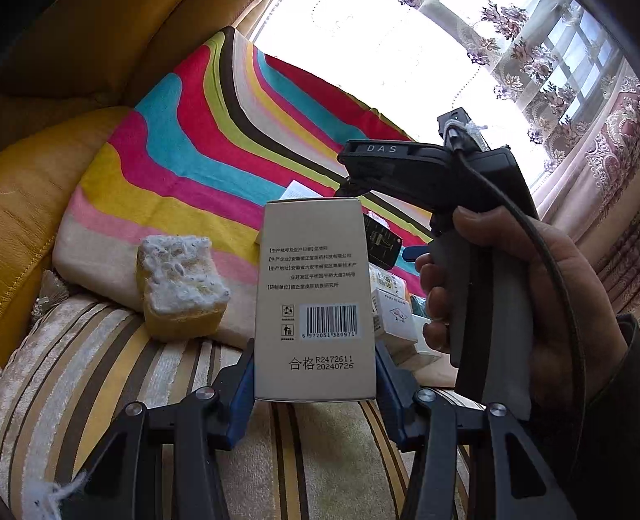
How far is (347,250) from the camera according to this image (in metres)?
0.11

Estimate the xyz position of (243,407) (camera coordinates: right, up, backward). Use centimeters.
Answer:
(-2.6, -5.0, -7.4)

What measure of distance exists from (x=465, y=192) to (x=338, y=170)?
15.12 inches

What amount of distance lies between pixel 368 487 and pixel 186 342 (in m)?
0.13

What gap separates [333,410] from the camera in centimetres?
13.2

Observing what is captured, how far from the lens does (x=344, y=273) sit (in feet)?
0.34

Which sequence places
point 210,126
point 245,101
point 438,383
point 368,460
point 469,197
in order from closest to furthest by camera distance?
point 368,460, point 469,197, point 438,383, point 210,126, point 245,101

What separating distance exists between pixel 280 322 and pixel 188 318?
0.06 m

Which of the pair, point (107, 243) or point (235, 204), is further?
point (235, 204)

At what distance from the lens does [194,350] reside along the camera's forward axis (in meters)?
0.12

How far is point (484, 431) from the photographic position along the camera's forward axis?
0.175 ft

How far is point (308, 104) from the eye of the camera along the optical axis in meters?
0.53

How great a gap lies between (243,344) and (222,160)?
0.23 meters

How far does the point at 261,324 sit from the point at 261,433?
2.04 inches

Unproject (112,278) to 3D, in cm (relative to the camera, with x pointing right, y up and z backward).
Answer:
(-13.6, -0.9, -12.6)

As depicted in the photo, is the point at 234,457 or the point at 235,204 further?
the point at 235,204

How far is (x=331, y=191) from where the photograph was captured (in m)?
0.39

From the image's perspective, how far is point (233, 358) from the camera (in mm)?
139

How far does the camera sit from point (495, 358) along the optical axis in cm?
8.6

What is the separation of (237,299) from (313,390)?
0.10 m

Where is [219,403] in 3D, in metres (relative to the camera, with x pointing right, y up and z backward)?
(-0.032, -0.045, -0.068)

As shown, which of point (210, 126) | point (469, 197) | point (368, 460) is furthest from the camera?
point (210, 126)

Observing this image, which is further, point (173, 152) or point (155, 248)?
point (173, 152)
